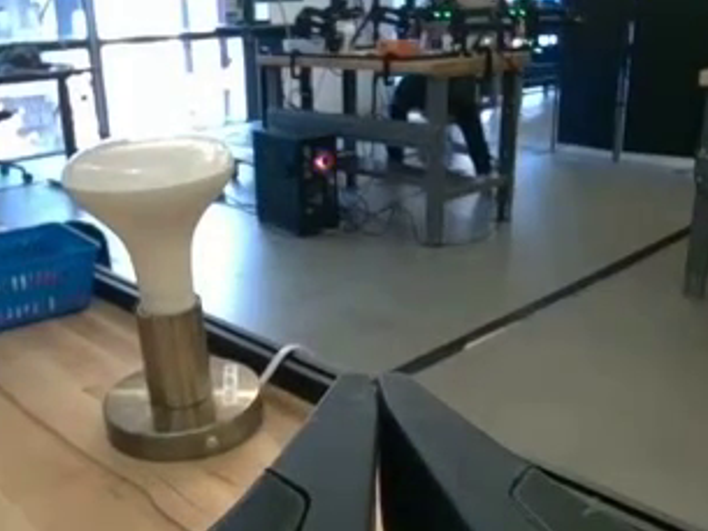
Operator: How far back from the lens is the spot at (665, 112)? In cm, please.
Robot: 458.3
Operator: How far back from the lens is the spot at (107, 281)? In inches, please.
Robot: 26.2
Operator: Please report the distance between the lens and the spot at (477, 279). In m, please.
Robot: 3.147
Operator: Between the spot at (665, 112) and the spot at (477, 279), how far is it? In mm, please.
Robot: 2180
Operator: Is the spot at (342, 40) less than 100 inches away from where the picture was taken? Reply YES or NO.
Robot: NO
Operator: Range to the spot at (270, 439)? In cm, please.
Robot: 44.8
